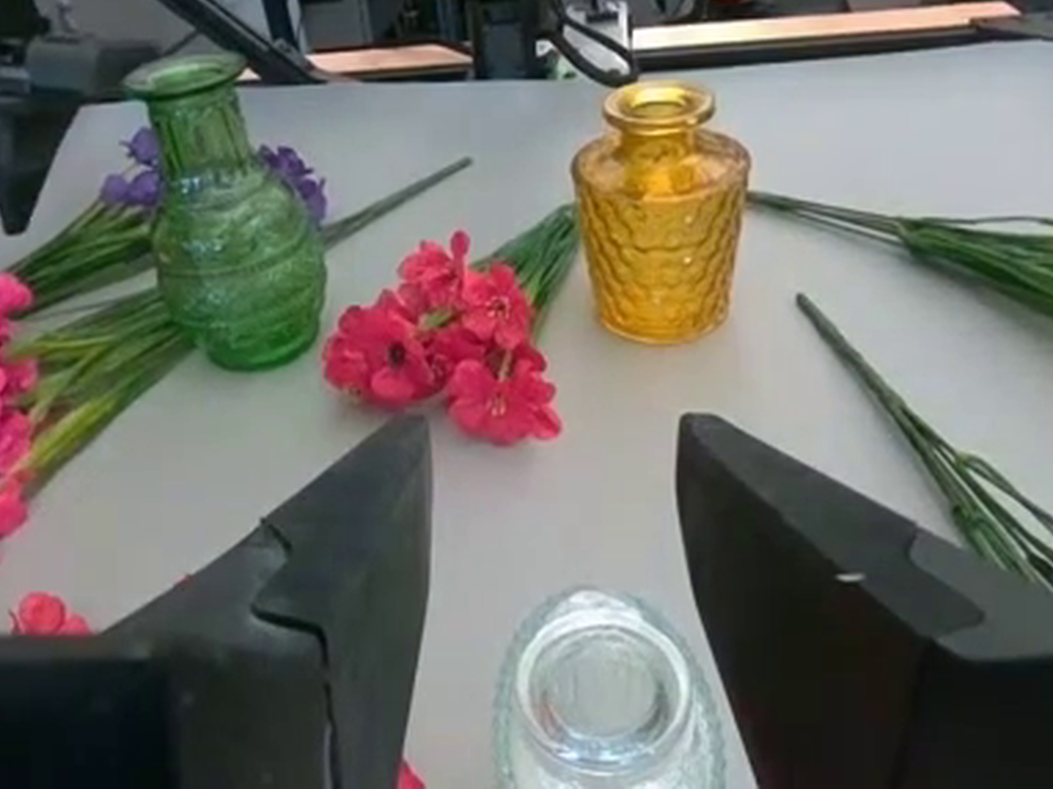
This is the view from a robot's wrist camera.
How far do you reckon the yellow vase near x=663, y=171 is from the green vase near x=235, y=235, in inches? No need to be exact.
I'd say 7 in.
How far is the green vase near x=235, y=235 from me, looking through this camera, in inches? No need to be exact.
It's roughly 15 in from the lens.
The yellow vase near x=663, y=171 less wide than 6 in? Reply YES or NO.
YES
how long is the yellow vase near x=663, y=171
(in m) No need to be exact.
0.11 m.
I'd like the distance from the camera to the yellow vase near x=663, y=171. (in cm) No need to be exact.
I'd say 35 cm.
